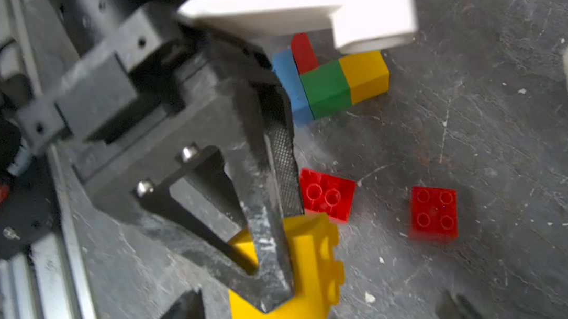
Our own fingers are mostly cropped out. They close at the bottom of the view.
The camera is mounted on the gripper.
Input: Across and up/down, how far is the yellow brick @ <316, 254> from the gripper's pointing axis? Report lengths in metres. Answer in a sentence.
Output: Aligning the claw with the yellow brick @ <316, 254> in the end effector's frame takes 0.005m left and 0.021m down.
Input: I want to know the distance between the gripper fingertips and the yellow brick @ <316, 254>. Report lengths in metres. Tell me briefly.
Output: Straight-line range from the fingertips to the yellow brick @ <316, 254>: 0.042m.
